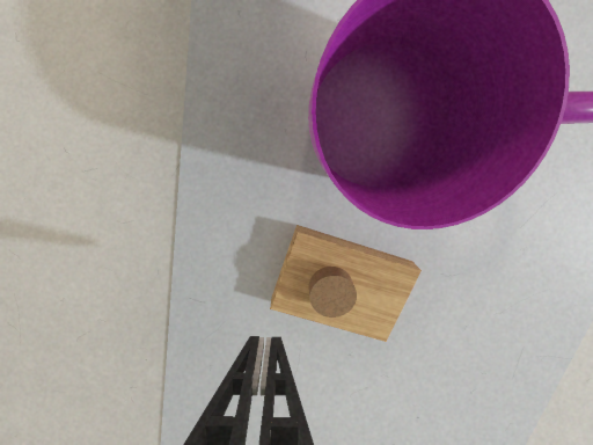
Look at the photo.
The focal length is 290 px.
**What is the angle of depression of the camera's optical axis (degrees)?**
73

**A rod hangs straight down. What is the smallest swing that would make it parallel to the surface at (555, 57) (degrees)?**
0

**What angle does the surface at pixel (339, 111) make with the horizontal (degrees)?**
0

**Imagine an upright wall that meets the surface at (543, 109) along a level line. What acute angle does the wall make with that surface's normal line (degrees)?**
90

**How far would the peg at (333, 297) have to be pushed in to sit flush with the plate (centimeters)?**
1

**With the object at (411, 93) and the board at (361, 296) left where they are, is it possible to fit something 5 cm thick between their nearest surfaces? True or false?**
false

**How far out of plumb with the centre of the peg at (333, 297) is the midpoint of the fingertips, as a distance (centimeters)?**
3

